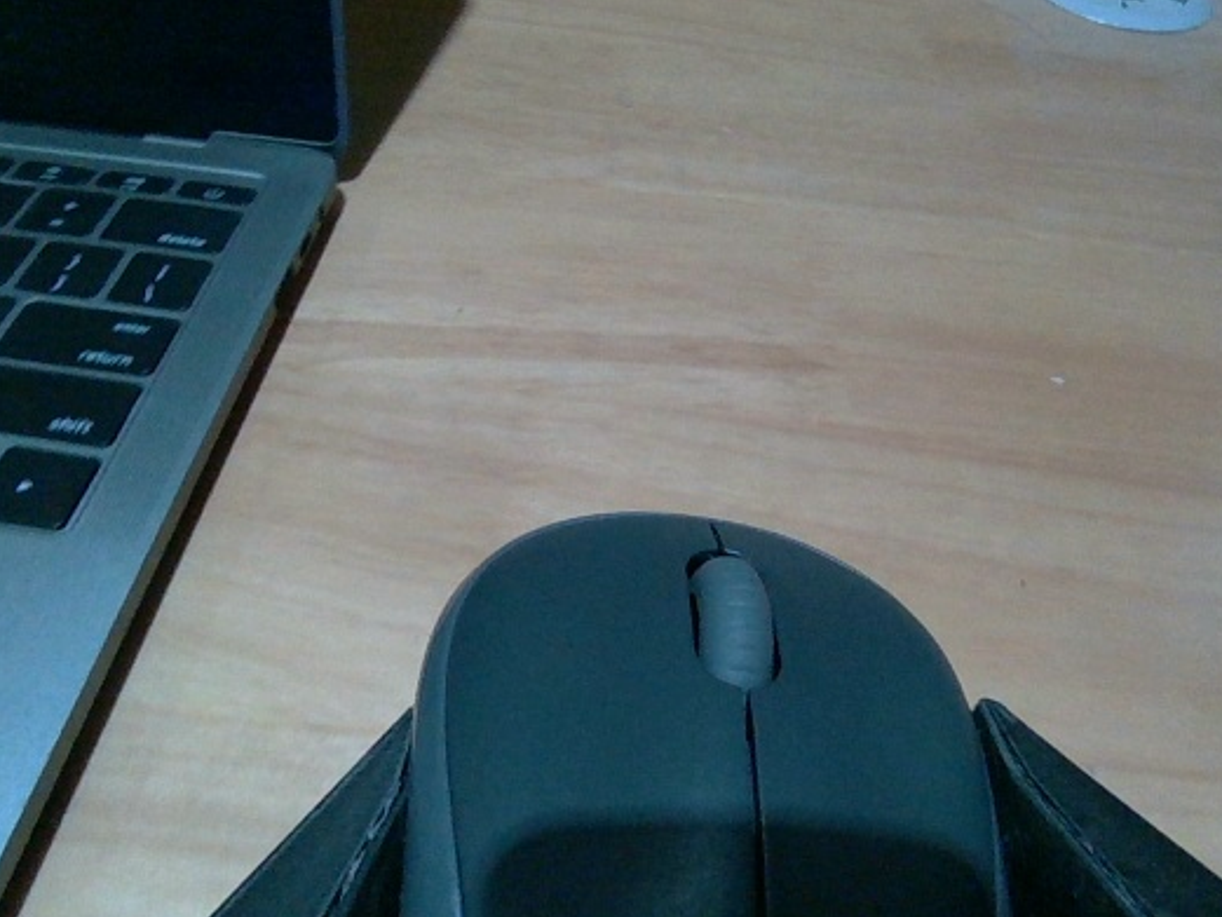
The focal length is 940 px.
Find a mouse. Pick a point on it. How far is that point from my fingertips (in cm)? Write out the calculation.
Where the fingertips would meet: at (688, 744), depth ≈ 10.0 cm
Mouse: at (704, 850), depth ≈ 7.3 cm
Ahead = object depth − fingertip depth = 7.3 − 10.0 = -2.7 cm
Right of the fingertips ≈ -0.1 cm
Down from the fingertips ≈ 0.2 cm
Distance = √(ahead² + right² + down²) = √((-2.7)² + (-0.1)² + 0.2²) = 2.7 cm
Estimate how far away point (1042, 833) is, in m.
0.08
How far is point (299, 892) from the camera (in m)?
0.07
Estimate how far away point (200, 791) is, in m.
0.15
